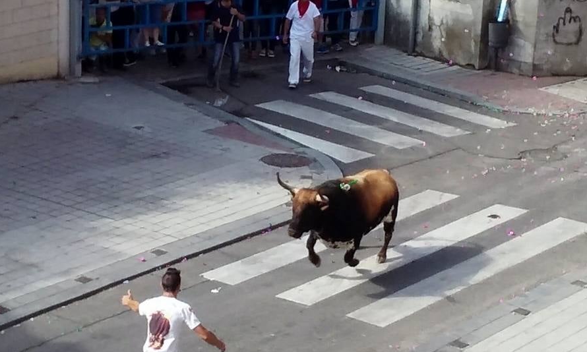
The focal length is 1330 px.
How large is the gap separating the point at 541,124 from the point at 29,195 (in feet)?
26.0

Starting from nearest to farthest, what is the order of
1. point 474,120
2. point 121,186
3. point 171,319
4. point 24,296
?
1. point 171,319
2. point 24,296
3. point 121,186
4. point 474,120

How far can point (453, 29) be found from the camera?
22927mm

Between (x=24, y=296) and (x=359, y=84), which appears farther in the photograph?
(x=359, y=84)

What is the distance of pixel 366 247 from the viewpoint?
14.5 m

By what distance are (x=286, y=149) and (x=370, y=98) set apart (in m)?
3.28

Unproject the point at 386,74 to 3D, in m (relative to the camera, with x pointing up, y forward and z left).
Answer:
(1.69, 22.14, -1.56)

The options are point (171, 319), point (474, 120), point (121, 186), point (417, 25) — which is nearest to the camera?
point (171, 319)

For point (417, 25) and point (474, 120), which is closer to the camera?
point (474, 120)

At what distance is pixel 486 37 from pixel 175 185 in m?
8.31

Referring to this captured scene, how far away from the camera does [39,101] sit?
19.3m

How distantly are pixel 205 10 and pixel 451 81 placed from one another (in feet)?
13.8

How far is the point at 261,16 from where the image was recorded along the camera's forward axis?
22.0 meters

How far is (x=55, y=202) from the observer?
15.4 m

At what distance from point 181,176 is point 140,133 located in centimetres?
188

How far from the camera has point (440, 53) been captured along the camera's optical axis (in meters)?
23.2

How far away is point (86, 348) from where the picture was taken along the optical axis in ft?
38.7

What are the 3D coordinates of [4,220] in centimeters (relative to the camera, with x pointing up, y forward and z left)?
(-49, 1470, 316)

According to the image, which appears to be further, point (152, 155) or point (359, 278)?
point (152, 155)

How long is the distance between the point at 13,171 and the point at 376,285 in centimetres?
534

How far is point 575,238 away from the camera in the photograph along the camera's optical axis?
14830 mm

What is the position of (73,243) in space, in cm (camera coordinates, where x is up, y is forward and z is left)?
(-71, 1416, 232)

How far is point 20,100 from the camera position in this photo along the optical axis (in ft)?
63.2
